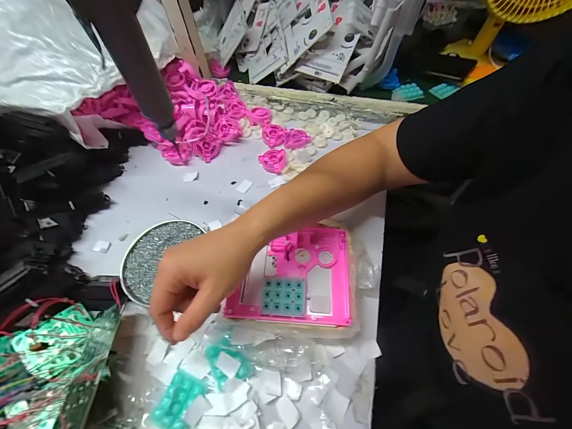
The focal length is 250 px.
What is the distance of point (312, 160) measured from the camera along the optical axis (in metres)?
0.494

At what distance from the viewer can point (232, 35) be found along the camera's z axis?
0.654 m

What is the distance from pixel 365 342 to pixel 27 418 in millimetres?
400

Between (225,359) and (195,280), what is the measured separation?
6.04 inches

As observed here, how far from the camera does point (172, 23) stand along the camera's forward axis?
1.639ft

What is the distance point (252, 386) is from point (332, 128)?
47.5cm

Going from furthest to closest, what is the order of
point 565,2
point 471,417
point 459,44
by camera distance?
point 459,44, point 565,2, point 471,417

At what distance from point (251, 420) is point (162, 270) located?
0.720ft

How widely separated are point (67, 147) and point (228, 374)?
1.500ft

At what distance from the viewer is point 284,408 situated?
0.298m

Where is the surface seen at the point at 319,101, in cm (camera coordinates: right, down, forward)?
(7.8, -26.1, 56.5)

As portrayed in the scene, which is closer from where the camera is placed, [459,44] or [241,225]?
[241,225]

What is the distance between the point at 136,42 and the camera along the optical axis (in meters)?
0.213

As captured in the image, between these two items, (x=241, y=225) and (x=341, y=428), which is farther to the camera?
(x=341, y=428)

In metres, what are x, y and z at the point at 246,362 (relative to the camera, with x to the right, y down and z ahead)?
(-0.050, 0.189, 0.313)

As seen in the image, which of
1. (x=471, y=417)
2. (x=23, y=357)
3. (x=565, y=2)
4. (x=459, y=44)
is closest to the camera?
(x=471, y=417)

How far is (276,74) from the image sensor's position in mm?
596

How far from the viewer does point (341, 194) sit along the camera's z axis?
30.3 centimetres

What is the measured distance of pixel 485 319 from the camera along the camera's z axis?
0.671 feet

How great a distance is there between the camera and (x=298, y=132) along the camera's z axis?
0.517 meters

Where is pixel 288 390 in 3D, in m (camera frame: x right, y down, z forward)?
(0.003, 0.220, 0.306)

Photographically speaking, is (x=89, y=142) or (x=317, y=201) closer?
(x=317, y=201)

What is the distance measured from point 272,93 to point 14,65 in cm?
45.7
